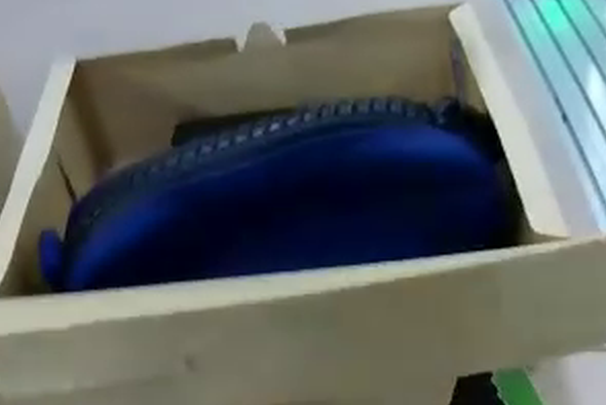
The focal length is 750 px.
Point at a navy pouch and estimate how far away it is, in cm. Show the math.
Position in the image: (309, 210)
Endpoints: (71, 214), (505, 166)
Span in the image = sqrt((505 - 71)^2 + (214 - 166)^2) = 437 px
Physical span: about 19.9 cm
Depth = focal length * physical span / span in the image = 750 * 19.9 / 437 = 34.2 cm
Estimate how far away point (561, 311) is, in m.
0.09
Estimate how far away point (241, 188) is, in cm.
31.5
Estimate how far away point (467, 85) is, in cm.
38.0
